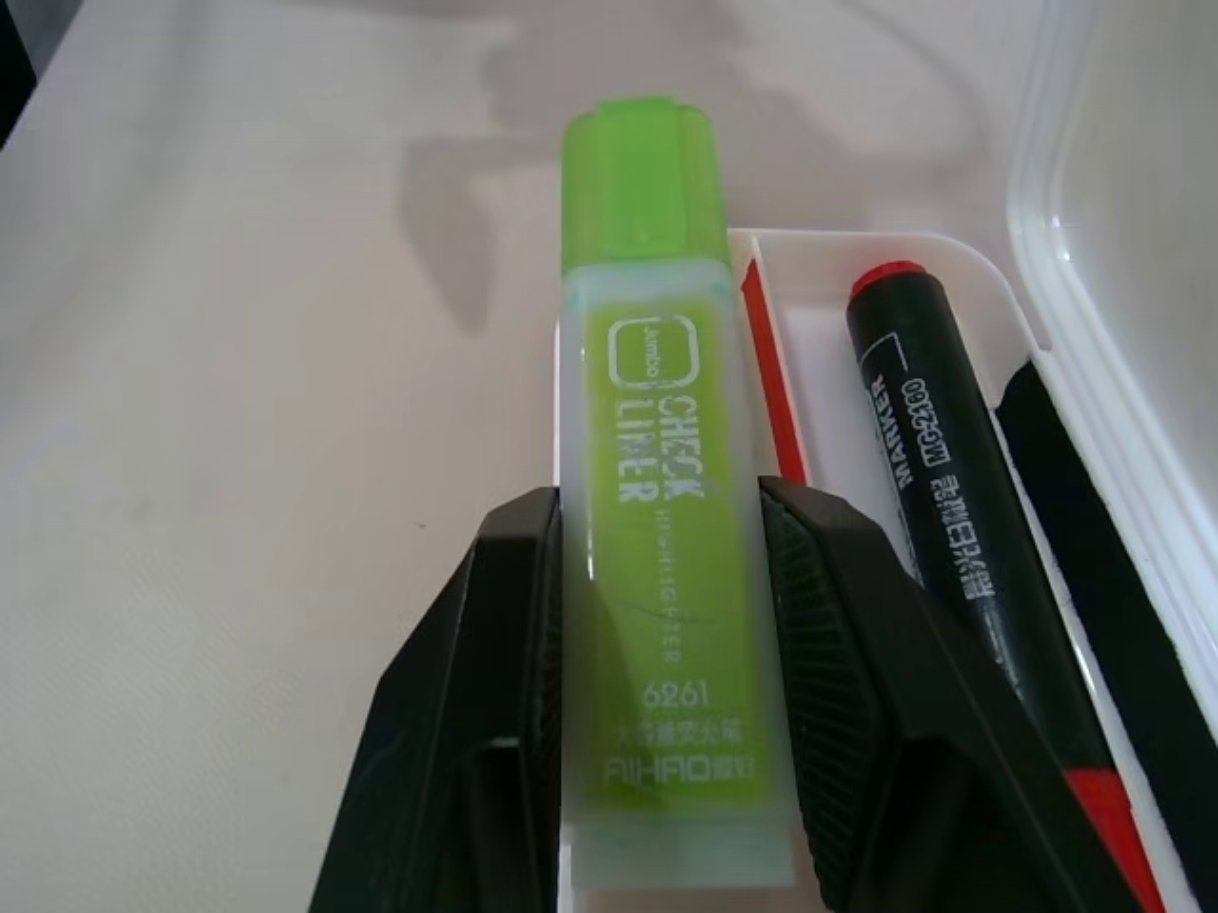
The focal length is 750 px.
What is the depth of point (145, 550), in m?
0.131
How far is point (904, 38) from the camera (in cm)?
22.6
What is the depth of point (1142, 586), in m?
0.117
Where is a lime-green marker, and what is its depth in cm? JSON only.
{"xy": [649, 246], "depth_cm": 11.0}
